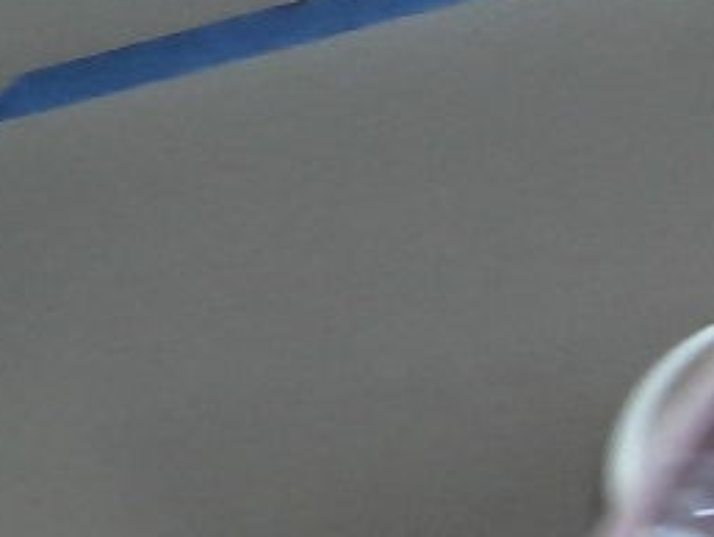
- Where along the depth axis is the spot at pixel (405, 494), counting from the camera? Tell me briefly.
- Relative to the camera, the spot at pixel (405, 494) sits at a depth of 11.2 inches.
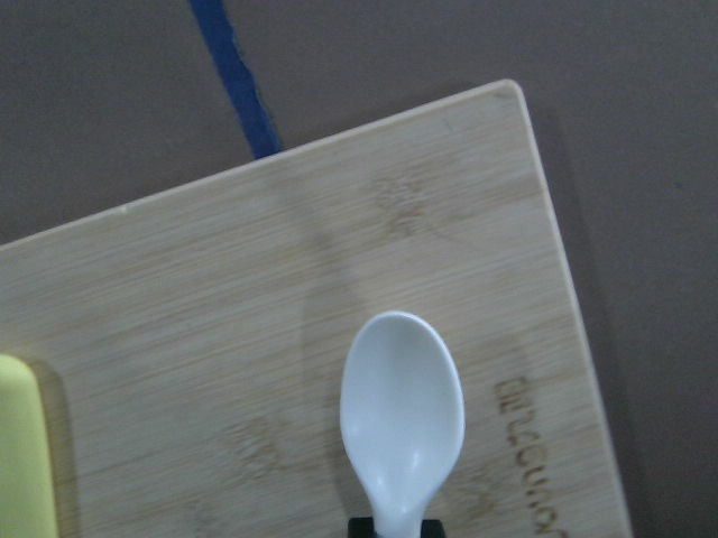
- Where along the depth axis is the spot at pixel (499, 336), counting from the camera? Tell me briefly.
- Relative to the camera, the spot at pixel (499, 336) sits at a depth of 6.3 inches.
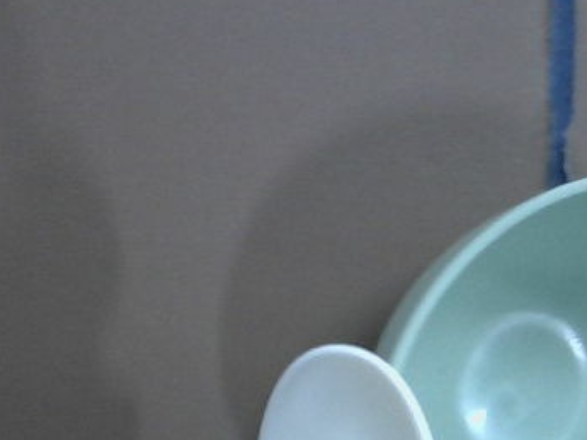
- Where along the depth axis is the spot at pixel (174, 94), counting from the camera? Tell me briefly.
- Relative to the camera, the spot at pixel (174, 94) sits at a depth of 8.8 inches.
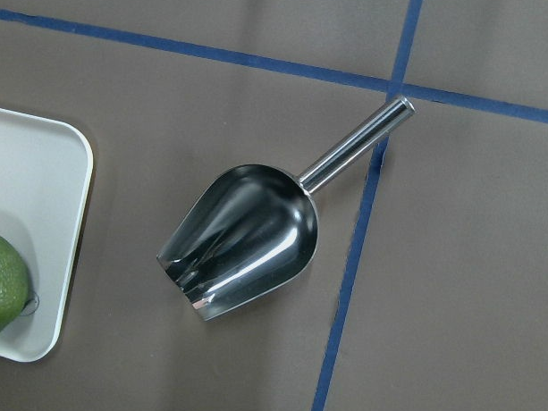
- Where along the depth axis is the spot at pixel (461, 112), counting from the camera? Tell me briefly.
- Relative to the camera, the spot at pixel (461, 112) sits at a depth of 13.2 inches.
